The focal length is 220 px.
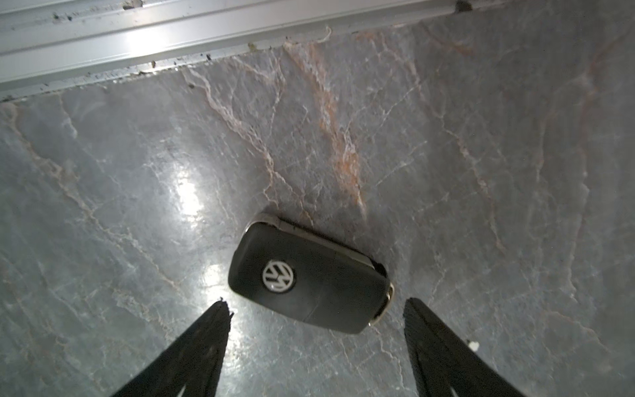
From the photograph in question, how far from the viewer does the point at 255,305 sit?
107mm

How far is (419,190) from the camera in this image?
99 millimetres

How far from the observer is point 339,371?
0.119m

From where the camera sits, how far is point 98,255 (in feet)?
0.322

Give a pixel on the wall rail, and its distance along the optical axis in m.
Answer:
(137,37), 0.085 m

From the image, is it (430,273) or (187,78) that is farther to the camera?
(430,273)

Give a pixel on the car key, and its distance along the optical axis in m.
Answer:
(309,278), 0.088 m

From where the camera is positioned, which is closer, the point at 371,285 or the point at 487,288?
the point at 371,285

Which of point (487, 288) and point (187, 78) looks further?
point (487, 288)

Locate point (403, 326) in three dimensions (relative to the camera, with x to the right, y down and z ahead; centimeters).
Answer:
(4.5, 6.6, 11.5)

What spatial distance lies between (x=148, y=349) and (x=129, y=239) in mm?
56

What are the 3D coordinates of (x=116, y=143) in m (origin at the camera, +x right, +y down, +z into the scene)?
(-0.080, -0.017, 0.088)

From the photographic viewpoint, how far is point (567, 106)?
9.4cm

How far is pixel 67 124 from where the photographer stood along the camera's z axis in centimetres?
8.6

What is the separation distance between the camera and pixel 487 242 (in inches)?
4.18

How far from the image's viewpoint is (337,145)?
0.093 m

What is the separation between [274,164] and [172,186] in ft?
0.142

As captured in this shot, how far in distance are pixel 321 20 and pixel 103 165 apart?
0.337 feet
